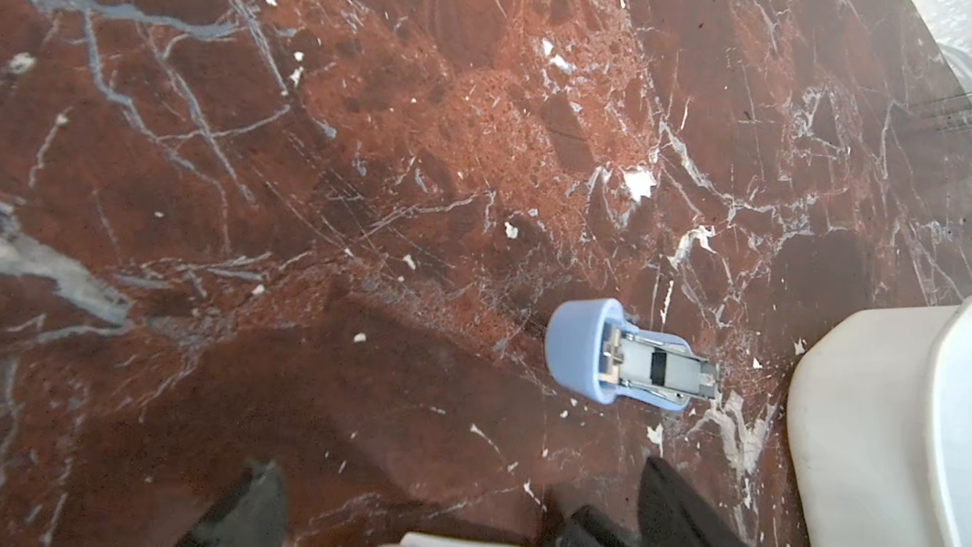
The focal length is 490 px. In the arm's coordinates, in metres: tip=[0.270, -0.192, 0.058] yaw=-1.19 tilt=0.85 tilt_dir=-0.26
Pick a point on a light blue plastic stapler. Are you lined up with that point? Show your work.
Light blue plastic stapler: pixel (595, 359)
Spot straight below the gripper: (349, 433)
Gap right in the image ≈ 0.051 m
Gap up in the image ≈ 0.019 m
Image right, in the arm's axes = (cos(yaw), sin(yaw)) = (cos(-1.19), sin(-1.19)) = (0.372, -0.928)
Image up, in the arm's axes = (-sin(yaw), cos(yaw)) = (0.928, 0.372)
Move = gap right · image right + gap up · image up = 0.051 · (0.372, -0.928) + 0.019 · (0.928, 0.372) = (0.037, -0.040) m
Goal = tip + move = (0.270, -0.192) + (0.037, -0.040) = (0.307, -0.232) m
Length of the move = √(0.037² + (-0.040)²) = 0.054 m
Lined up (within 0.02 m)? 0.054 ≥ 0.02, so no
